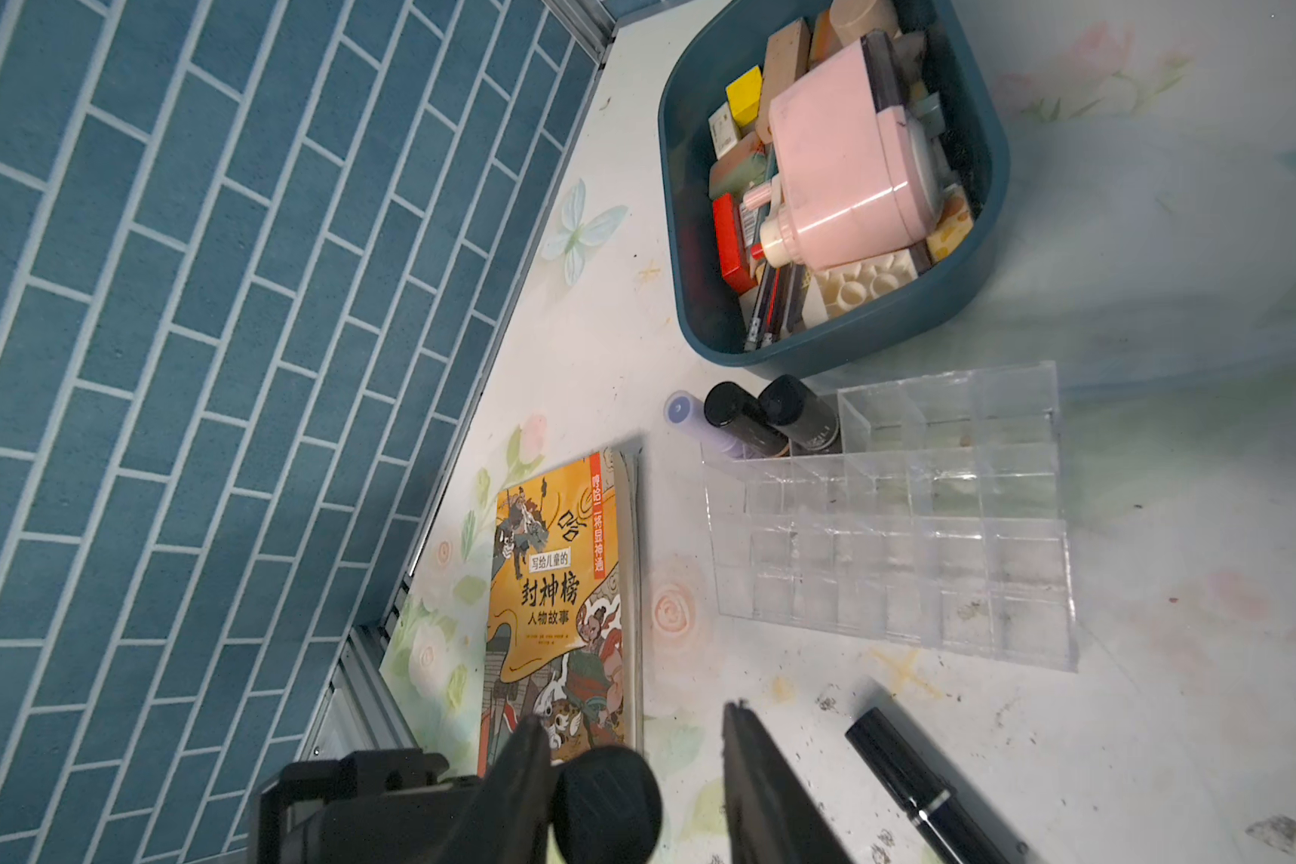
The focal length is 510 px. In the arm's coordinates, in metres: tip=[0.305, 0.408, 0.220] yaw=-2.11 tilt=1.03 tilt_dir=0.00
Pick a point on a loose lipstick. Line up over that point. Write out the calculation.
Loose lipstick: at (926, 786)
Spot straight below the gripper: (905, 688)
Offset right in the picture ≈ 0.005 m
Offset up in the picture ≈ -0.034 m
Picture right, in the arm's axes = (cos(yaw), sin(yaw)) = (cos(-2.11), sin(-2.11)) = (-0.513, -0.858)
Picture up, in the arm's axes = (-sin(yaw), cos(yaw)) = (0.858, -0.513)
Move = offset right * picture right + offset up * picture up = 0.005 * (-0.513, -0.858) + (-0.034) * (0.858, -0.513) = (-0.032, 0.013) m
Goal = tip + move = (0.305, 0.408) + (-0.032, 0.013) = (0.273, 0.421) m
Length of the move = sqrt((-0.032)^2 + 0.013^2) = 0.035 m
Lined up already (within 0.02 m)? 0.035 >= 0.02, so no
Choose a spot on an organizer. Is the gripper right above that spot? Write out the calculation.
Organizer: at (904, 552)
Spot straight below the gripper: (905, 688)
Offset right in the picture ≈ 0.010 m
Offset up in the picture ≈ 0.057 m
Picture right, in the arm's axes = (cos(yaw), sin(yaw)) = (cos(-2.11), sin(-2.11)) = (-0.513, -0.858)
Picture up, in the arm's axes = (-sin(yaw), cos(yaw)) = (0.858, -0.513)
Move = offset right * picture right + offset up * picture up = 0.010 * (-0.513, -0.858) + 0.057 * (0.858, -0.513) = (0.044, -0.038) m
Goal = tip + move = (0.305, 0.408) + (0.044, -0.038) = (0.349, 0.370) m
Length of the move = sqrt(0.044^2 + (-0.038)^2) = 0.058 m
Lined up (within 0.02 m)? 0.058 >= 0.02, so no
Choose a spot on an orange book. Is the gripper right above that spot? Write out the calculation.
Orange book: at (559, 600)
Spot straight below the gripper: (905, 688)
Offset right in the picture ≈ -0.225 m
Offset up in the picture ≈ 0.046 m
Picture right, in the arm's axes = (cos(yaw), sin(yaw)) = (cos(-2.11), sin(-2.11)) = (-0.513, -0.858)
Picture up, in the arm's axes = (-sin(yaw), cos(yaw)) = (0.858, -0.513)
Move = offset right * picture right + offset up * picture up = -0.225 * (-0.513, -0.858) + 0.046 * (0.858, -0.513) = (0.155, 0.169) m
Goal = tip + move = (0.305, 0.408) + (0.155, 0.169) = (0.460, 0.577) m
Length of the move = sqrt(0.155^2 + 0.169^2) = 0.229 m
Lined up (within 0.02 m)? 0.229 >= 0.02, so no
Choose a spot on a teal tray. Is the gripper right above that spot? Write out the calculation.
Teal tray: at (990, 207)
Spot straight below the gripper: (905, 688)
Offset right in the picture ≈ 0.077 m
Offset up in the picture ≈ 0.172 m
Picture right, in the arm's axes = (cos(yaw), sin(yaw)) = (cos(-2.11), sin(-2.11)) = (-0.513, -0.858)
Picture up, in the arm's axes = (-sin(yaw), cos(yaw)) = (0.858, -0.513)
Move = offset right * picture right + offset up * picture up = 0.077 * (-0.513, -0.858) + 0.172 * (0.858, -0.513) = (0.108, -0.154) m
Goal = tip + move = (0.305, 0.408) + (0.108, -0.154) = (0.413, 0.254) m
Length of the move = sqrt(0.108^2 + (-0.154)^2) = 0.188 m
Lined up (within 0.02 m)? 0.188 >= 0.02, so no
